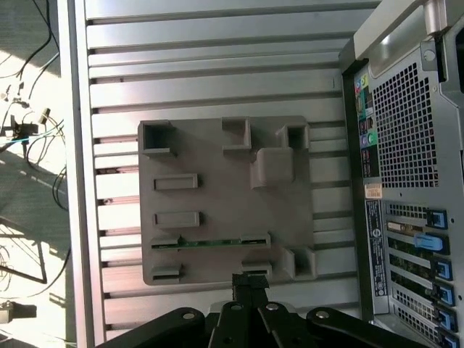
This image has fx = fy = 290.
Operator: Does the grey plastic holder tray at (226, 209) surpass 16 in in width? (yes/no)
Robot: no
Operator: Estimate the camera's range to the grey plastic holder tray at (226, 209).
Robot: 14.3 in
